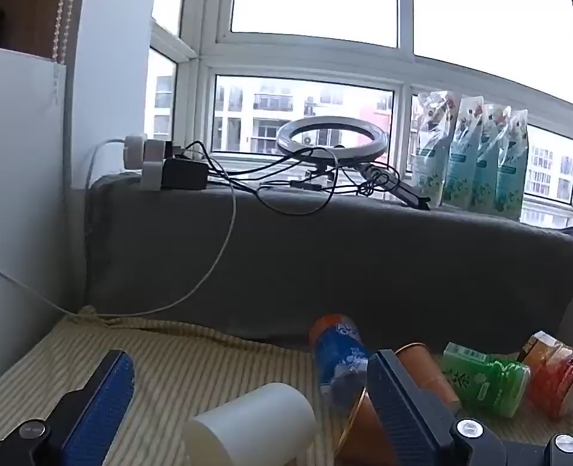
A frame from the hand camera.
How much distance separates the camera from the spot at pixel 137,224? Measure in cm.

50.6 cm

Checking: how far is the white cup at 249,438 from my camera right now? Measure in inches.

9.5 in

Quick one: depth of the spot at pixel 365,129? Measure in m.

0.870 m

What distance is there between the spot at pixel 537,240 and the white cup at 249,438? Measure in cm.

53.0 cm

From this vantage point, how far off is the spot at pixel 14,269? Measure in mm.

394 mm

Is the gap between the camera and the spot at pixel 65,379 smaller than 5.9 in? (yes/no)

no

